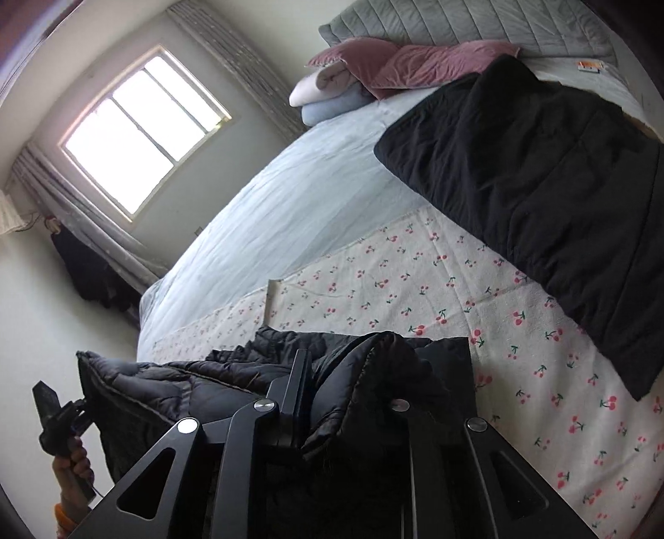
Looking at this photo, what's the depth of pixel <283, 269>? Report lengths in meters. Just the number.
0.43
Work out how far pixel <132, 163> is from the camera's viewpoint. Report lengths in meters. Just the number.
1.47
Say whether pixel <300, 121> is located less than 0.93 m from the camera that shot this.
nope
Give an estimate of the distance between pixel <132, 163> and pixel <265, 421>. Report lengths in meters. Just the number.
2.46
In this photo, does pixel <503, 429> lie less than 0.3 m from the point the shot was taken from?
yep
